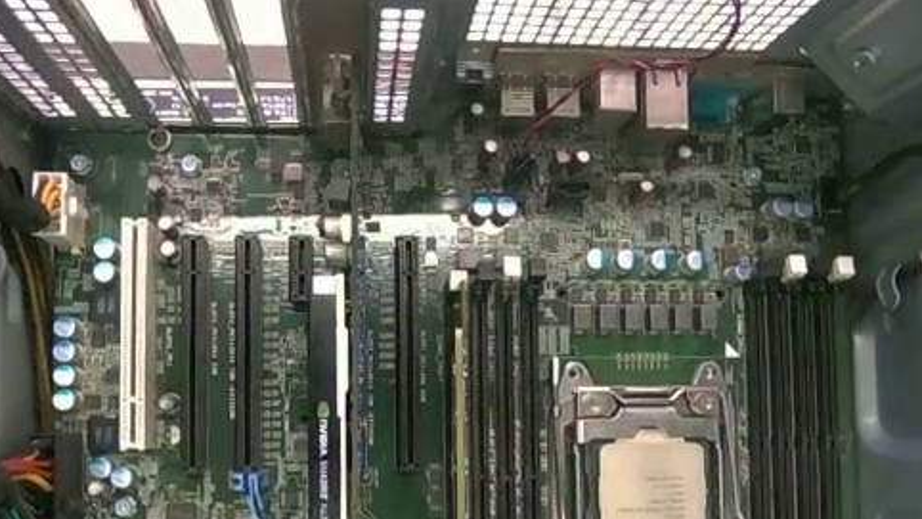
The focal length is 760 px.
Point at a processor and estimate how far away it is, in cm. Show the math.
Pixel: (649, 491)
Edge pixels: (597, 492), (706, 492)
Apparent span = 706 - 597 = 109 px
Real span ~ 4.4 cm
Distance from the camera = focal length * real span / apparent span = 760 * 4.4 / 109 = 30.7 cm
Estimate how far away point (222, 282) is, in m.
0.294
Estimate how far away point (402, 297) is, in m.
0.292
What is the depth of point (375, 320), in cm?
30.0
